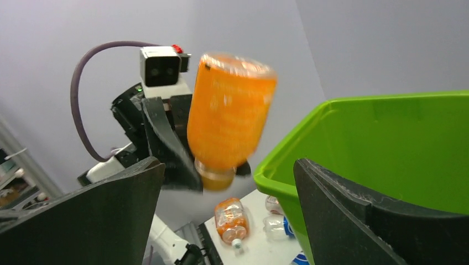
Carrying the orange bottle near (232, 223) to the bin near (390, 140) means a horizontal move to the right in the frame.
In image terms, the vertical direction the bin near (390, 140) must move to reach the orange bottle near (232, 223) is down.
depth from camera, the bin near (390, 140) vs the orange bottle near (232, 223): closer
